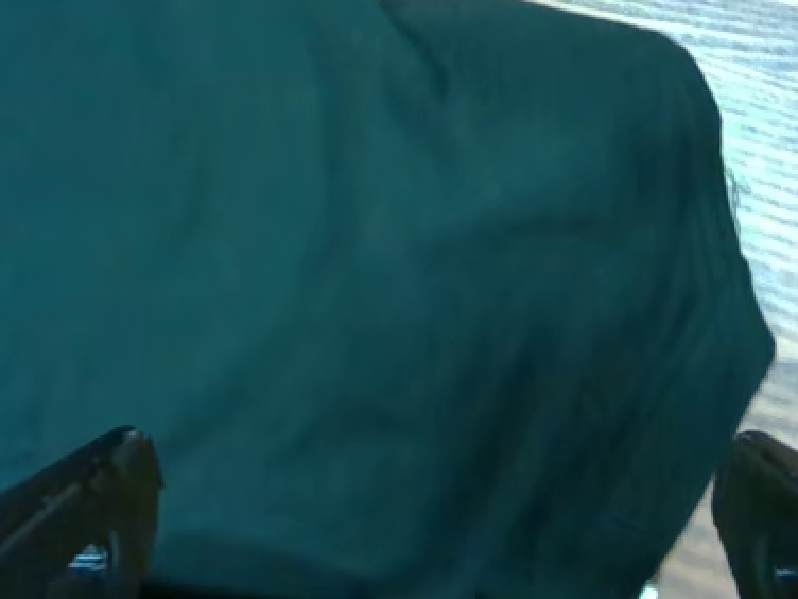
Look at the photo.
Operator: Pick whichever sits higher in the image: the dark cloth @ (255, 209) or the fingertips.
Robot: The dark cloth @ (255, 209) is higher in the image.
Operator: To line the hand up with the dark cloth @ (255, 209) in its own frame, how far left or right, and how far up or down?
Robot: Move the gripper 6.3 centimetres left and 2.7 centimetres down.
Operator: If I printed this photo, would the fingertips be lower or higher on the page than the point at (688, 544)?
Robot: In the photo, the fingertips appear higher than the point at (688, 544).
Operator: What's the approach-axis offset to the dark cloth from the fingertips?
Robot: 14.6 centimetres ahead.
